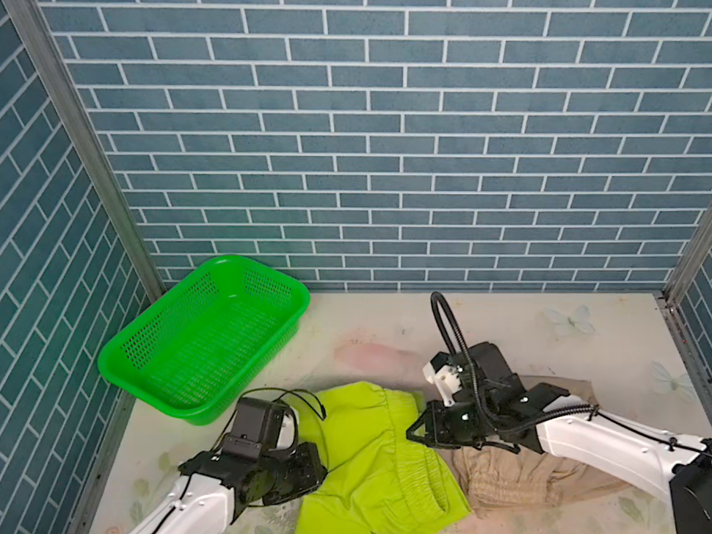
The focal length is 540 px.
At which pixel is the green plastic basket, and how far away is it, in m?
(199, 341), 1.158 m
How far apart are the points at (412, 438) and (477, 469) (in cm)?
13.3
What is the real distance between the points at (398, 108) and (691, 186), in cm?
60.8
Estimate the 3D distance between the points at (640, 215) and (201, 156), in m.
0.887
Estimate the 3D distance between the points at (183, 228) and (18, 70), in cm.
39.0
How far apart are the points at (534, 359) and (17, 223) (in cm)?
94.8
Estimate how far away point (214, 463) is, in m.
0.626
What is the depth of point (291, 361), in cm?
112.7
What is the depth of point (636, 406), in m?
1.069
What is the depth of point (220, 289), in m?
1.208
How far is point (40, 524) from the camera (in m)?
0.862
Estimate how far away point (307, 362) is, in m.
1.127
